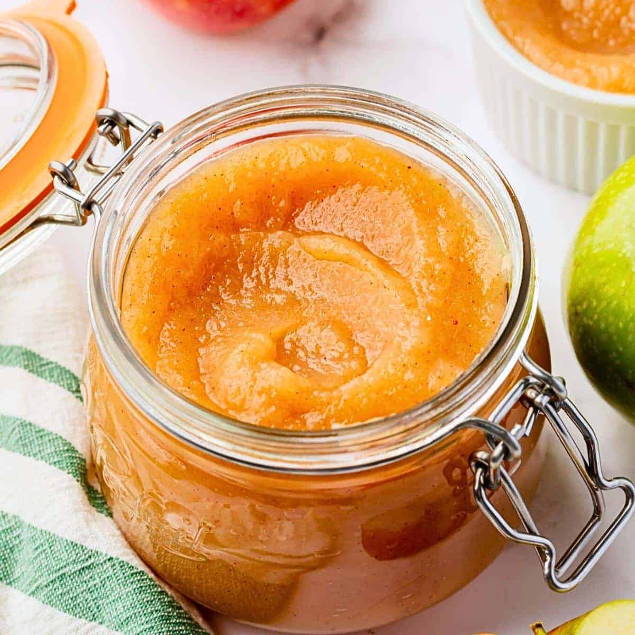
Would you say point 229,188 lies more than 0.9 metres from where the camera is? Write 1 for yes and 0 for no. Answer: 0
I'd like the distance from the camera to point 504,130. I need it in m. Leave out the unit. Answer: 0.507
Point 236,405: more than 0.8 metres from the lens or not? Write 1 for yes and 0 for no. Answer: 0
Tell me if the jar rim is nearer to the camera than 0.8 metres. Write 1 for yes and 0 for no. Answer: 1
